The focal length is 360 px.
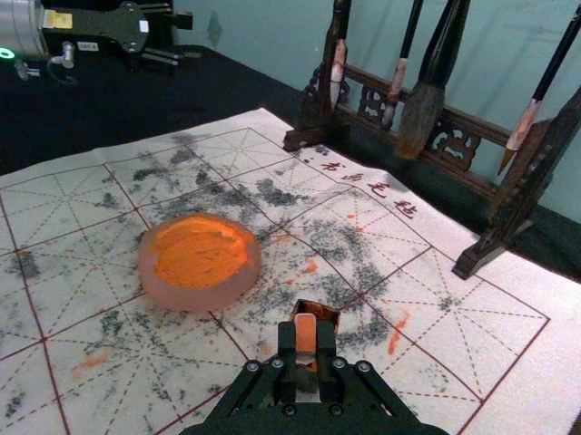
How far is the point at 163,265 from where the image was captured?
26.8 centimetres

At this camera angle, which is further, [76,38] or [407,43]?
[76,38]

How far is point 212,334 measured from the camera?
240 millimetres

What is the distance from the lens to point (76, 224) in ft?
1.050

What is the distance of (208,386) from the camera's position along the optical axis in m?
0.212

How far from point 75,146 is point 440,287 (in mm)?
427

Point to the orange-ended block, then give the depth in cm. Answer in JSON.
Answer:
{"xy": [307, 335], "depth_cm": 15.1}

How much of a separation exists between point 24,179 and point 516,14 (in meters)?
0.525

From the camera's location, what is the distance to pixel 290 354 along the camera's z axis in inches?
5.61

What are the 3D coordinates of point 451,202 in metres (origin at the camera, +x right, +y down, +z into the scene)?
(0.173, -0.016, 0.377)

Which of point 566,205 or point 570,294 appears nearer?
point 570,294

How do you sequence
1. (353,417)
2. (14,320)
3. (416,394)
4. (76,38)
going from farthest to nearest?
(76,38)
(14,320)
(416,394)
(353,417)

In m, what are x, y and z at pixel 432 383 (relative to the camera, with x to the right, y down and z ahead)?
(0.090, 0.104, 0.222)

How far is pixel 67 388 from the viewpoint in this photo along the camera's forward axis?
0.206 meters

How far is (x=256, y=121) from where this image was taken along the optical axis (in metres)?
0.515

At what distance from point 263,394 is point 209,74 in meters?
0.653

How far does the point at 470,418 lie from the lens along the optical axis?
0.678 ft

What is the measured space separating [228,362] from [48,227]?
213 millimetres
